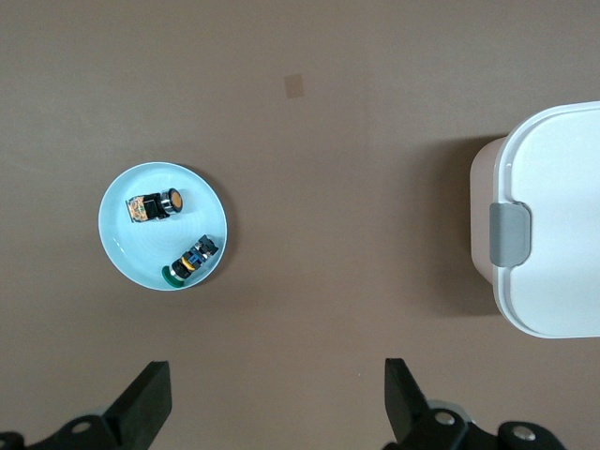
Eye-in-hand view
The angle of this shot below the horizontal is 80°.
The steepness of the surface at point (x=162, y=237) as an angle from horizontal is 0°.
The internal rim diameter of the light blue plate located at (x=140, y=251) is 0.176 meters.
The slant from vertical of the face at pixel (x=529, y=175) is 90°.
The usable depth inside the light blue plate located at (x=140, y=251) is 0.016 meters.
